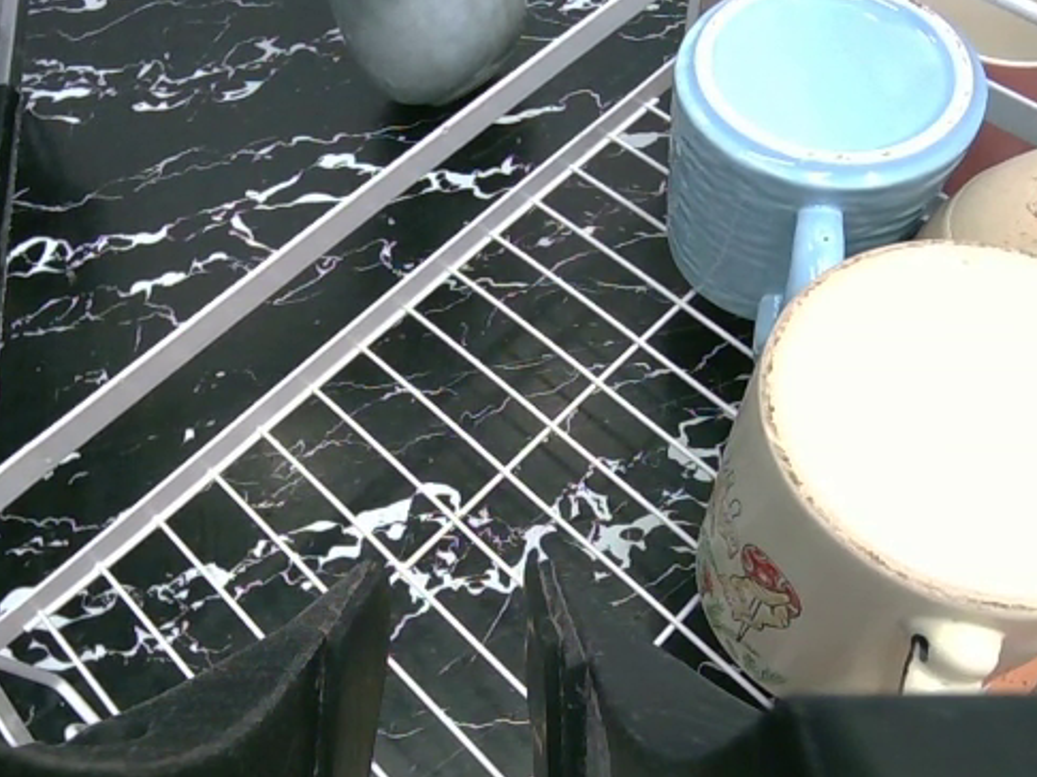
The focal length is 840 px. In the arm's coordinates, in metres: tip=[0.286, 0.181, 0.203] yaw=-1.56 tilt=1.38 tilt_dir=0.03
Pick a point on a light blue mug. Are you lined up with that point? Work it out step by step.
Light blue mug: pixel (826, 101)
Going straight down, the gripper lands at: (509, 765)
Error right in the picture: about 0.114 m
Error up in the picture: about 0.182 m
Picture right, in the arm's axes = (cos(yaw), sin(yaw)) = (cos(-1.56), sin(-1.56)) = (0.011, -1.000)
Picture up, in the arm's axes = (-sin(yaw), cos(yaw)) = (1.000, 0.011)
Move = error right * picture right + error up * picture up = 0.114 * (0.011, -1.000) + 0.182 * (1.000, 0.011) = (0.183, -0.112) m
New position = tip + move = (0.286, 0.181) + (0.183, -0.112) = (0.469, 0.069) m
Distance to move = sqrt(0.183^2 + (-0.112)^2) = 0.215 m
Lined up (within 0.02 m)? 0.215 >= 0.02, so no
